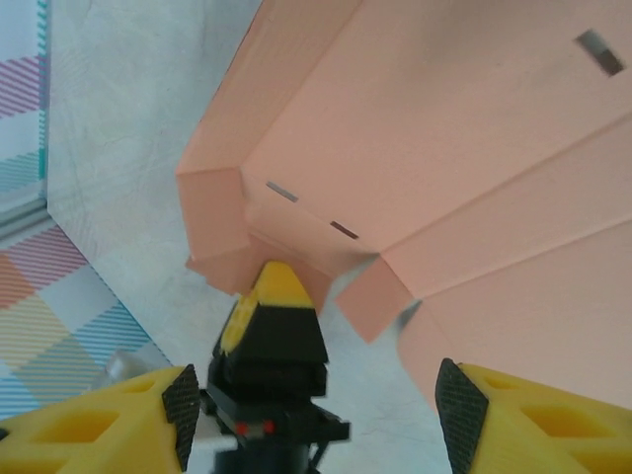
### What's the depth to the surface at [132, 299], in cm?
58.7

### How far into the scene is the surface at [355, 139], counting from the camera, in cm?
20.1

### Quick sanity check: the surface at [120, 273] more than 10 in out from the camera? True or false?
true

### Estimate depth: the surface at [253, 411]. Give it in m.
0.200

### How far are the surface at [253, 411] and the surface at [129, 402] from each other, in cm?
14.2

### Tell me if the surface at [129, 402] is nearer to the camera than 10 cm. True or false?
true

